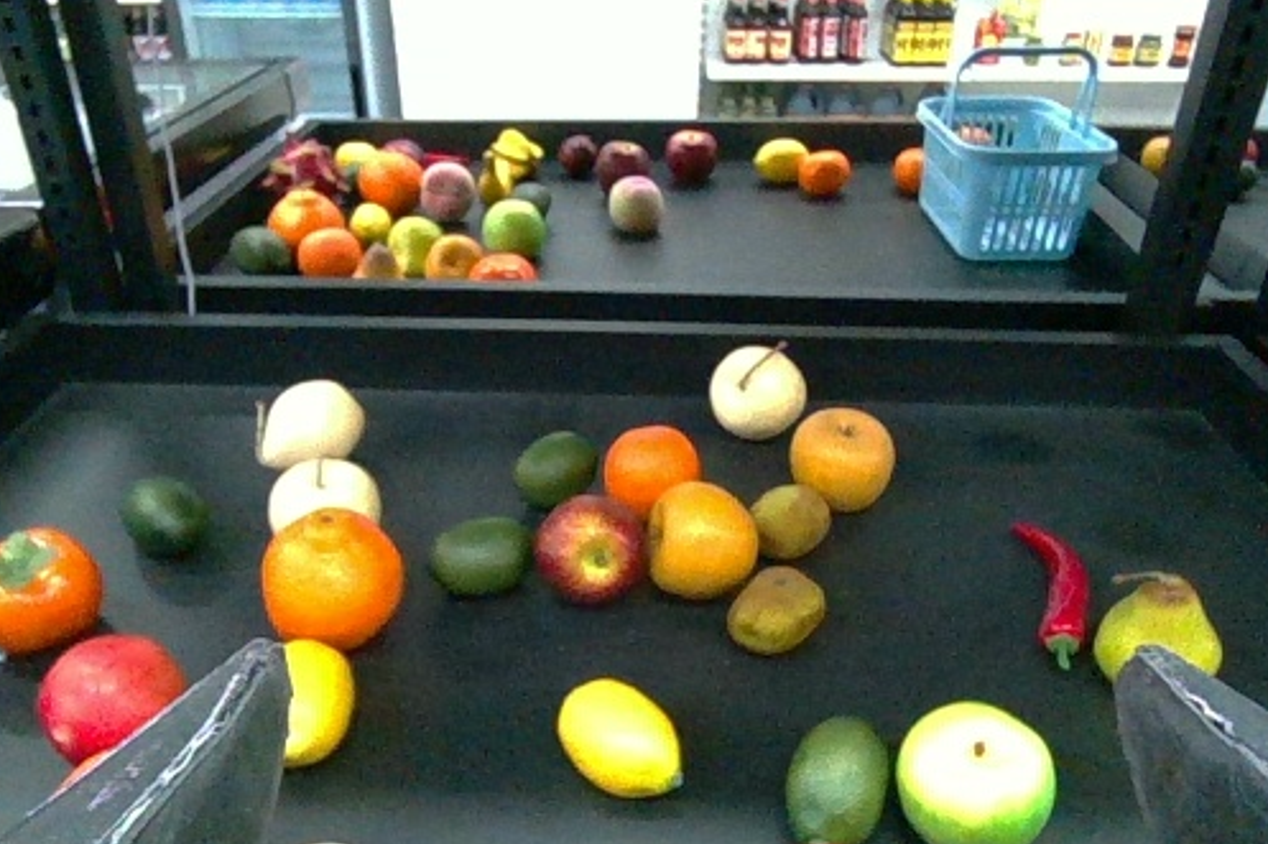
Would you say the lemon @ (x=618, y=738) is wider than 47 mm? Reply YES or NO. YES
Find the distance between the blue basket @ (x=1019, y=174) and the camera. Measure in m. roughly 1.309 m
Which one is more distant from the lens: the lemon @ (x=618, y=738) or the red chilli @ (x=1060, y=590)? the red chilli
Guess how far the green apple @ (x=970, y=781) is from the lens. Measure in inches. roughly 21.6 in
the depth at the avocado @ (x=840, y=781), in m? roughly 0.568 m
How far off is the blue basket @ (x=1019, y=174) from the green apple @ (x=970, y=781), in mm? roughly 989 mm
